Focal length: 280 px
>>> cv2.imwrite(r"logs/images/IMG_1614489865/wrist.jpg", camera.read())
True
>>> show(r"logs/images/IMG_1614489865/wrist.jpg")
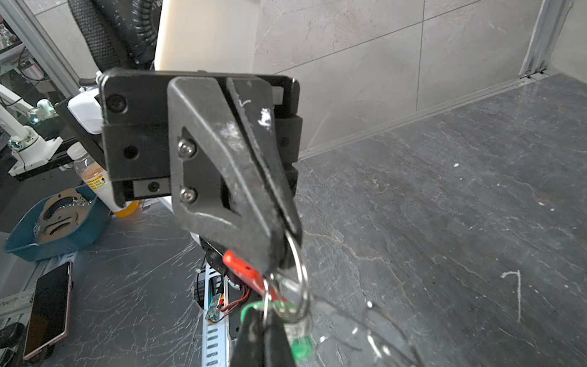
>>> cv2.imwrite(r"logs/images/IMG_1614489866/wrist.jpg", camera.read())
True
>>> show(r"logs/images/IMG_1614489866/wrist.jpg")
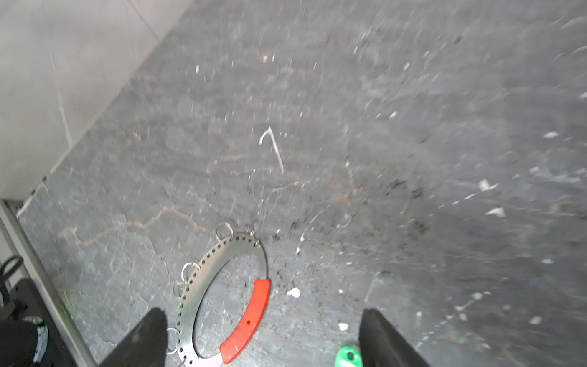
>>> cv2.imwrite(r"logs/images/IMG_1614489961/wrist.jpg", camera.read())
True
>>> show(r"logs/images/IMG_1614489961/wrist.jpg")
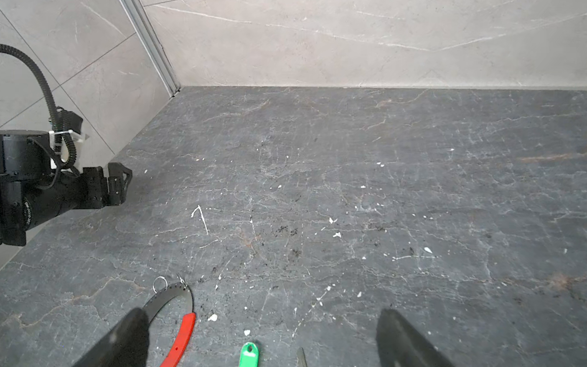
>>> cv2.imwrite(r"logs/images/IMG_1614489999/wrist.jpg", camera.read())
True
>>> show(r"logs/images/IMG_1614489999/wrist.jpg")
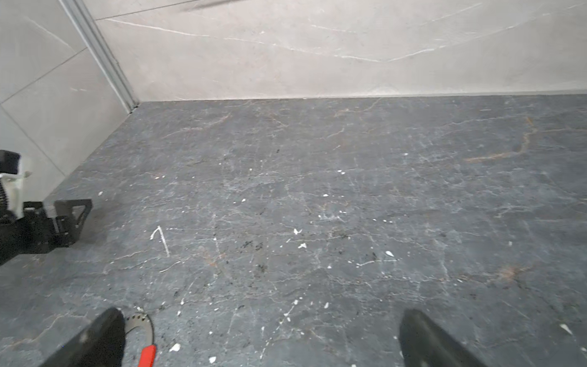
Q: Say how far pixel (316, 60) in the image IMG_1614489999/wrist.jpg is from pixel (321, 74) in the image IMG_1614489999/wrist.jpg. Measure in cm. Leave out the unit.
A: 3.1
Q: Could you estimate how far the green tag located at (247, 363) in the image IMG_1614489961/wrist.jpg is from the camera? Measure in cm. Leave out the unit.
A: 33.1
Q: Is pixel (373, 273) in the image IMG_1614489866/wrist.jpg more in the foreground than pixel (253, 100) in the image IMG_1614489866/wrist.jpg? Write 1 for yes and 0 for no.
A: 1
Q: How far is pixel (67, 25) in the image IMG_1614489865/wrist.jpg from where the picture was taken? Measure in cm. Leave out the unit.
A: 46.2
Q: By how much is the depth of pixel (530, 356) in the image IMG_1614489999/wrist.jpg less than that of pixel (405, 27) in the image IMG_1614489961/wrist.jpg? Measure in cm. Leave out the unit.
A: 24.2
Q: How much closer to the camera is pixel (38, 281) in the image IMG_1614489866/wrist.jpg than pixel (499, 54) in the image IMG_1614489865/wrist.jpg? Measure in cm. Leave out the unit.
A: 33.7
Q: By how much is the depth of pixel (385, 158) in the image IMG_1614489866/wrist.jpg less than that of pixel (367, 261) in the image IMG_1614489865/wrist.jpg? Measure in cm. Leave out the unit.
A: 16.5
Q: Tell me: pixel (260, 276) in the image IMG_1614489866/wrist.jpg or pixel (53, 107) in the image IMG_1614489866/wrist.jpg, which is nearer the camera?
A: pixel (260, 276) in the image IMG_1614489866/wrist.jpg
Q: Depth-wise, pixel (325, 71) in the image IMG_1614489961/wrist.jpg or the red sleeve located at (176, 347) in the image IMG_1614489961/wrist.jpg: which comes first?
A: red sleeve located at (176, 347) in the image IMG_1614489961/wrist.jpg
